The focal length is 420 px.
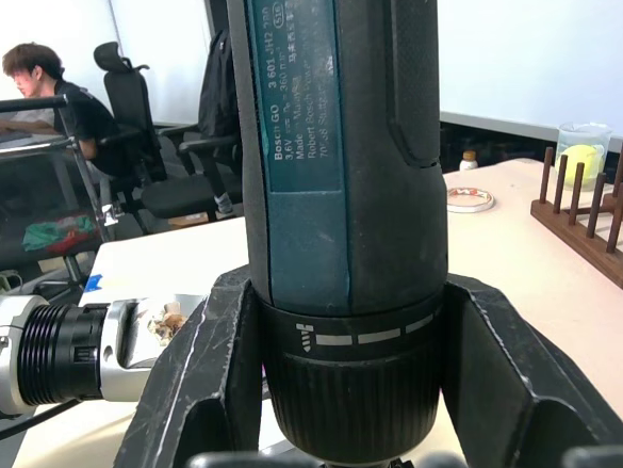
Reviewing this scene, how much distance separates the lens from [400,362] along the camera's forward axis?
74mm

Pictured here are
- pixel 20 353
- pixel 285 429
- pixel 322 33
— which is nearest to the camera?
pixel 322 33

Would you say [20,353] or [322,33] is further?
[20,353]

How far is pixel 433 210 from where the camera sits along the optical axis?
0.239 feet

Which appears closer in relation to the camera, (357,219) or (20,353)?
(357,219)

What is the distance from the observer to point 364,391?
75 mm

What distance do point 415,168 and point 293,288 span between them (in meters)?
0.029

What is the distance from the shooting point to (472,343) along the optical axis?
72 millimetres

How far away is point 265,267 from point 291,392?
0.026 meters

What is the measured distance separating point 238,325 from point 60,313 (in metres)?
0.240

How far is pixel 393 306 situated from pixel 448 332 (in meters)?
0.020

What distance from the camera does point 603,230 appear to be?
1.677 feet

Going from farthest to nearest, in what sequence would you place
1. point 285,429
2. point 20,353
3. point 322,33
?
point 20,353
point 285,429
point 322,33

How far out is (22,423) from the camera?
271 mm

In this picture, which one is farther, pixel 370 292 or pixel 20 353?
pixel 20 353

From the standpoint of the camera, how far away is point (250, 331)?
0.243ft

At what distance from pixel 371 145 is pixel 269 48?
23mm

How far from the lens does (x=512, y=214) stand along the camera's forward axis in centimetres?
61.6

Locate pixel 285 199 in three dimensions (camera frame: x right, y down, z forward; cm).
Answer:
(-0.4, -0.6, 7.0)

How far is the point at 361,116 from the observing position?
0.214 feet

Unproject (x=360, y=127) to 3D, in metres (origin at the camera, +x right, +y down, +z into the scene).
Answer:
(0.008, -0.017, 0.065)

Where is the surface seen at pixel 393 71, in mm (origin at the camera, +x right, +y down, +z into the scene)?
(13, -25, 65)
